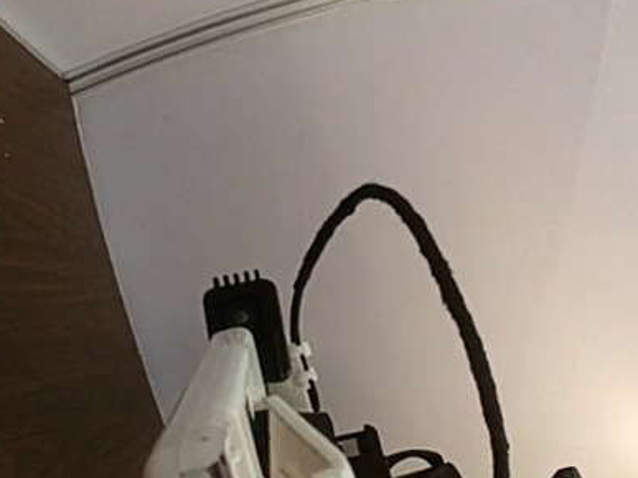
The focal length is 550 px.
* **pixel 9,131 depth:** 0.475 m.
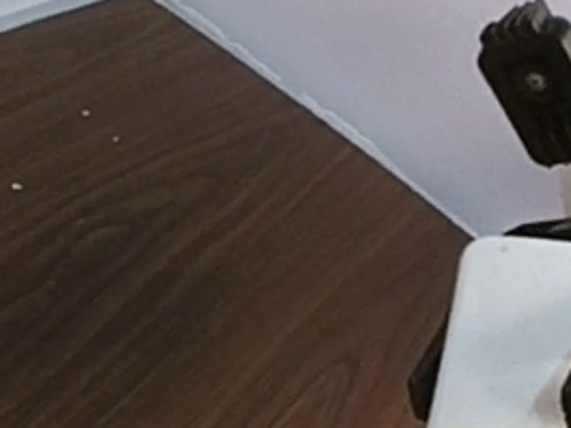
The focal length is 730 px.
* **pixel 24,276 depth:** 0.447 m.
